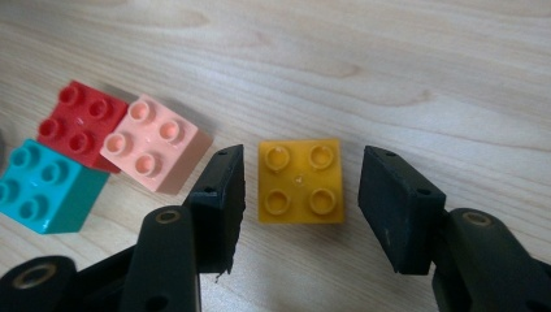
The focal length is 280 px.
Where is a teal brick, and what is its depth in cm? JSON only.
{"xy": [40, 186], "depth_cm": 11.8}
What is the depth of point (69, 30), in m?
0.158
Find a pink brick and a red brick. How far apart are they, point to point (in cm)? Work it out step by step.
Pink brick: at (155, 142), depth ≈ 11.6 cm
Red brick: at (79, 120), depth ≈ 12.2 cm
Difference in the image plane ≈ 3.7 cm
Depth difference = 12.2 − 11.6 = 0.6 cm
Straight-line distance = √(difference in the image plane² + depth difference²) = √(3.7² + 0.6²) = 3.7 cm
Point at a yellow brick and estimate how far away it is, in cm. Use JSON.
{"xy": [299, 180], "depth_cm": 11.8}
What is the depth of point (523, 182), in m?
0.115
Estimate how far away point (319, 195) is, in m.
0.116
